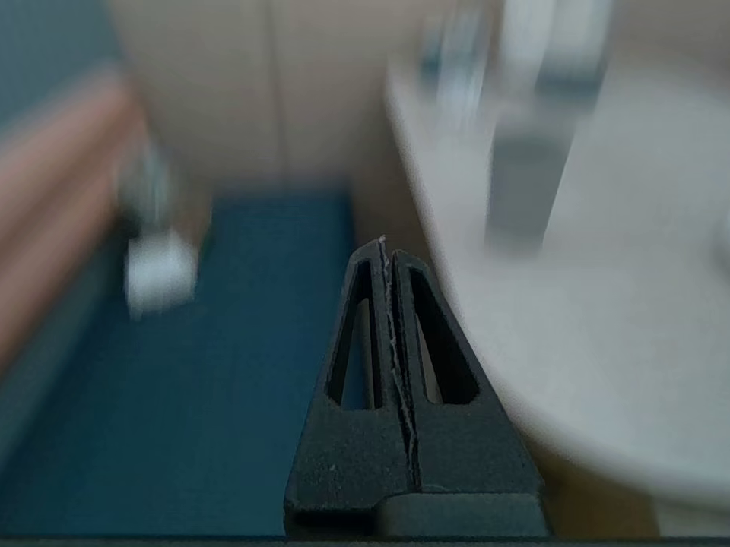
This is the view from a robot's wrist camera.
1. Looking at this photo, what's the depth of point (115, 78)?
approximately 39.6 in
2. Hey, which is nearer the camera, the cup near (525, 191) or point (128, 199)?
the cup near (525, 191)
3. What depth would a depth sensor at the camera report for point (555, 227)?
approximately 21.5 in
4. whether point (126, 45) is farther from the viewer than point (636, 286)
yes
